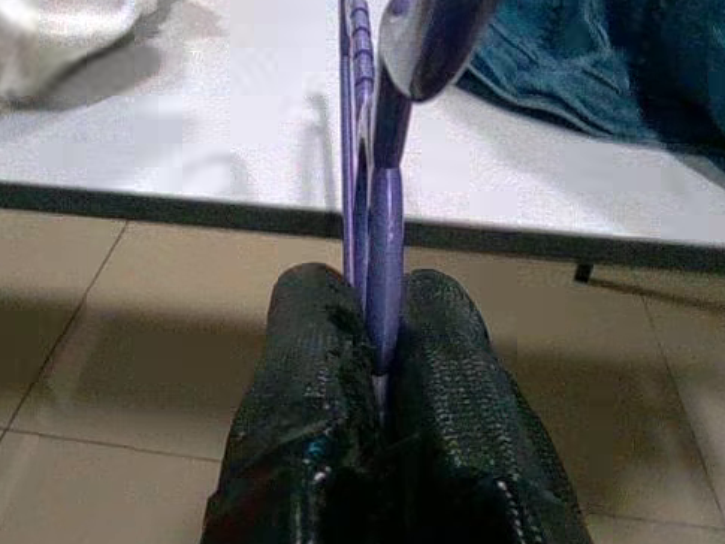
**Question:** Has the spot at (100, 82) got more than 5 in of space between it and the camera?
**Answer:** Yes.

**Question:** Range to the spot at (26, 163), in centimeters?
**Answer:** Approximately 25.0 cm.

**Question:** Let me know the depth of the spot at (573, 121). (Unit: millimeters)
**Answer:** Approximately 297 mm.

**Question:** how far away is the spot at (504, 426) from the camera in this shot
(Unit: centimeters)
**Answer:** Approximately 6.2 cm.

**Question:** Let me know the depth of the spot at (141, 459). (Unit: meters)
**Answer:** Approximately 0.912 m.

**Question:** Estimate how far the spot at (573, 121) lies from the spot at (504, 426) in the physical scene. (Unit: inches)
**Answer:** Approximately 10.5 in.

